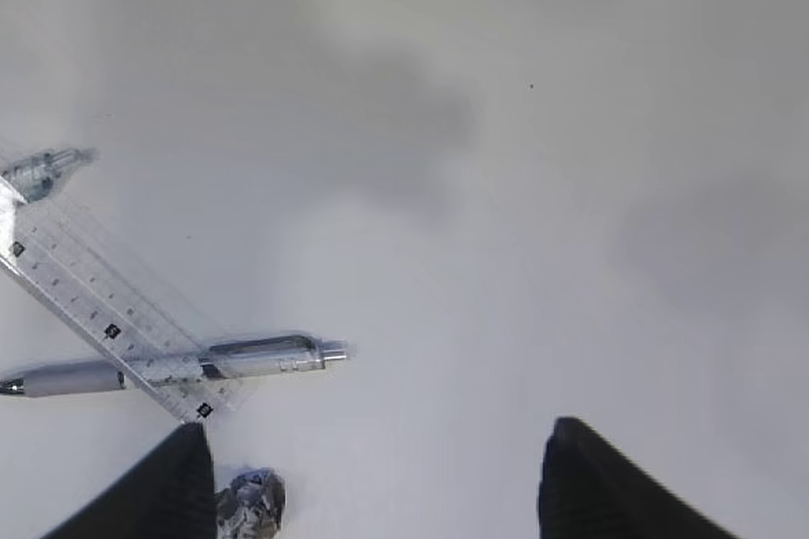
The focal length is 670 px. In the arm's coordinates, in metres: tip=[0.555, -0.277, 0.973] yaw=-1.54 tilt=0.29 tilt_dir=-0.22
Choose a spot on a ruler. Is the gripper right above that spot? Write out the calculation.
Ruler: at (37, 240)
Where the gripper would land: (337, 296)
Gap right in the picture ≈ -0.122 m
Gap up in the picture ≈ 0.026 m
Picture right, in the arm's axes = (cos(yaw), sin(yaw)) = (cos(-1.54), sin(-1.54)) = (0.031, -1.000)
Picture up, in the arm's axes = (-sin(yaw), cos(yaw)) = (1.000, 0.031)
Move = gap right · picture right + gap up · picture up = -0.122 · (0.031, -1.000) + 0.026 · (1.000, 0.031) = (0.022, 0.123) m
Target = tip + move = (0.555, -0.277) + (0.022, 0.123) = (0.577, -0.154) m
Length of the move = √(0.022² + 0.123²) = 0.125 m
Lined up (within 0.02 m)? 0.125 ≥ 0.02, so no
